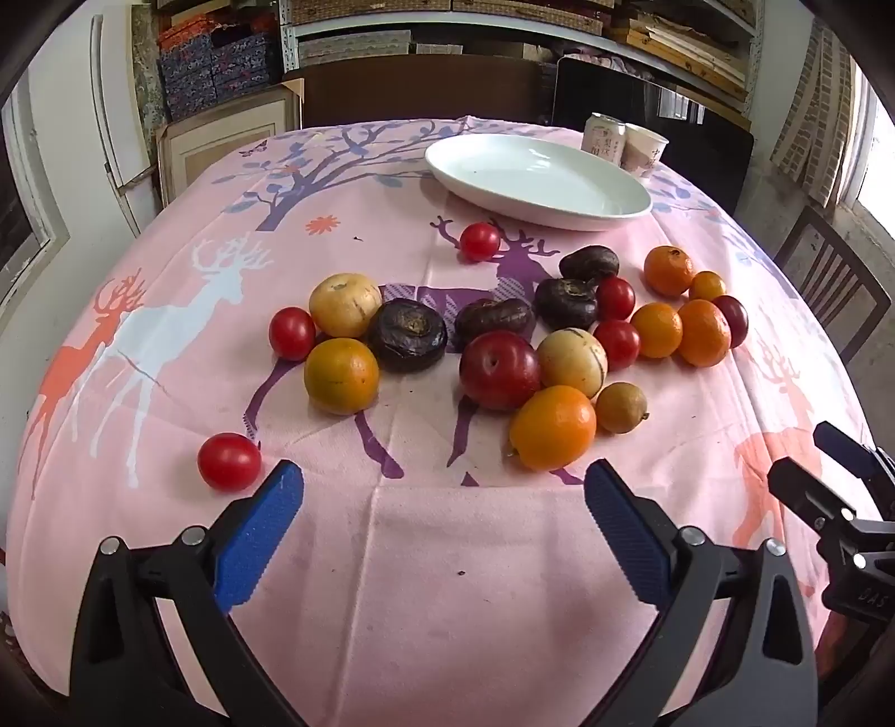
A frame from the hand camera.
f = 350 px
Trimming the image from the bottom edge upward, which of the red apple at pixel (498, 367) or the drink can at pixel (604, 132) stays visible longer? the drink can
If a robot misplaced the red apple at pixel (498, 367) onto the paper cup at pixel (644, 145)'s location, which direction in the image fixes it, left or right? left
Taking x to grow rightward, would the offset dx = x_centre - x_object for the drink can at pixel (604, 132) be negative or positive? negative
To slide the drink can at pixel (604, 132) to the horizontal centre of the photo, which way should it move, right or left? left
